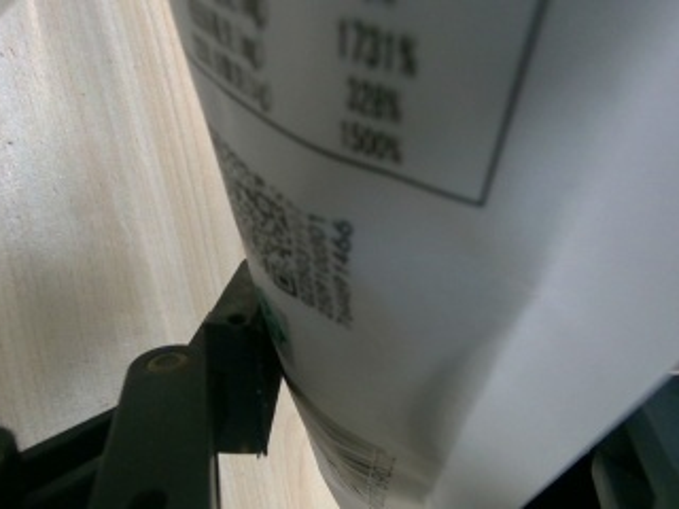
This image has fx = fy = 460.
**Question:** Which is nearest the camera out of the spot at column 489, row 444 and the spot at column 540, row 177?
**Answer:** The spot at column 540, row 177.

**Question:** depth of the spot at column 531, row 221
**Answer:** 4 centimetres.

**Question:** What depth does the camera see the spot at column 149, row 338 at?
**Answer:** 15 centimetres.

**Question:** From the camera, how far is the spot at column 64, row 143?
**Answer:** 14 centimetres.

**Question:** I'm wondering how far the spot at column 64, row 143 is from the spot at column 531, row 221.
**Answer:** 14 centimetres.

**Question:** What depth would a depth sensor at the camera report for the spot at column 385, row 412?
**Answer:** 7 centimetres.

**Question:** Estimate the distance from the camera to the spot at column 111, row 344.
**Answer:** 14 centimetres.

